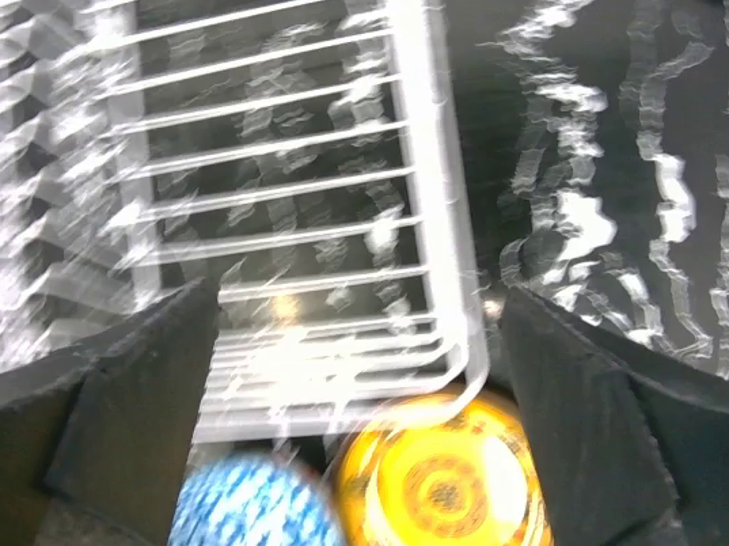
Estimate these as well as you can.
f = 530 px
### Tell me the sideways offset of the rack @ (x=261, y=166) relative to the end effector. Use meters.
0.07 m left

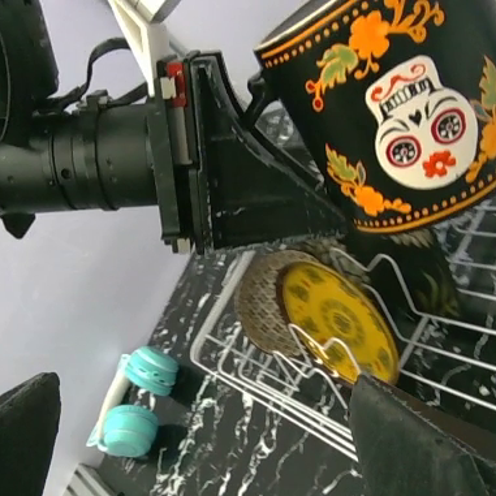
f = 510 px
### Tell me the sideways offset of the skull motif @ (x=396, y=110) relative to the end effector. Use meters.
0.09 m right

